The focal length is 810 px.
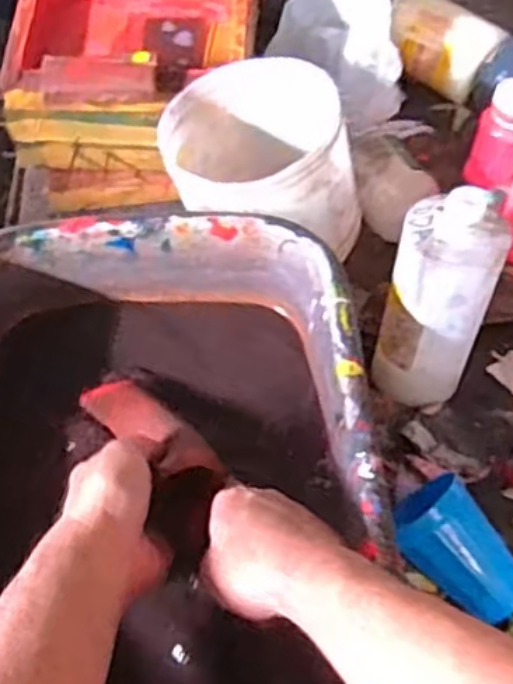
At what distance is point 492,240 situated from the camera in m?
0.618

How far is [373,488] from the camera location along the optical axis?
535 mm

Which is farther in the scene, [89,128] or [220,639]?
[89,128]

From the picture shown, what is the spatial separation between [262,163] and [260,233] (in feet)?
0.613

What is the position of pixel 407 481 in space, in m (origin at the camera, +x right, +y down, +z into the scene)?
(0.122, 0.114, 0.660)

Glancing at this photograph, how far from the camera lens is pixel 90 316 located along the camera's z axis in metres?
0.779

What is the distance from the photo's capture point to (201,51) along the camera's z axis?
33.86 inches

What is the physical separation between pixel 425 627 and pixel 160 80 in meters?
0.604

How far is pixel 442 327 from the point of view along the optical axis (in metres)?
0.654

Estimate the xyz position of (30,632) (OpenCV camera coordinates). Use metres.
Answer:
(-0.118, 0.151, 0.411)

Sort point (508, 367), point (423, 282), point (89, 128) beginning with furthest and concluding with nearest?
point (89, 128) → point (508, 367) → point (423, 282)

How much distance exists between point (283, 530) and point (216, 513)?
0.064 m

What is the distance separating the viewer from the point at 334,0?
3.100ft

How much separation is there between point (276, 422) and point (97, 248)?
21.0 centimetres

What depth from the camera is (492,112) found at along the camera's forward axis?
875 mm

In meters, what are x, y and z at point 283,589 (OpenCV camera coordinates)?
(0.015, 0.139, 0.449)

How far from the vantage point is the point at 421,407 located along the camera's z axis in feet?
2.365

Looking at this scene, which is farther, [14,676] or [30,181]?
[30,181]

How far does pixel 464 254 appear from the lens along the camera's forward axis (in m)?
0.613

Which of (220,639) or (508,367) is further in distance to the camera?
(508,367)

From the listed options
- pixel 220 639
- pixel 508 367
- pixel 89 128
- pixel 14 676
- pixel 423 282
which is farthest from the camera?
pixel 89 128

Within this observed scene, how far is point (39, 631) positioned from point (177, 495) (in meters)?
0.158

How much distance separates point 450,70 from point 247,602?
74.0 cm
